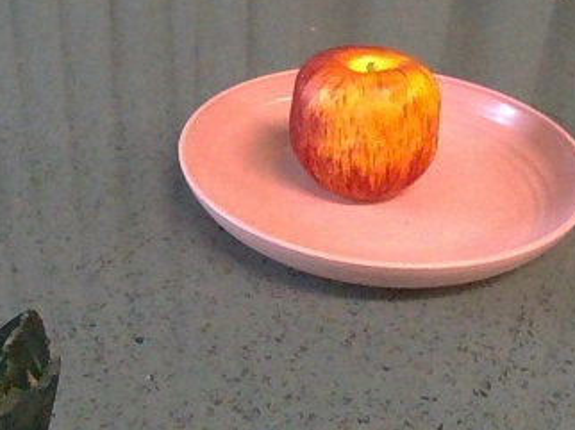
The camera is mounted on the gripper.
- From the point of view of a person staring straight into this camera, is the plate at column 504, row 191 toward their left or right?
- left
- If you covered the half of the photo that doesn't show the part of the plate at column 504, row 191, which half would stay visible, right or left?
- right
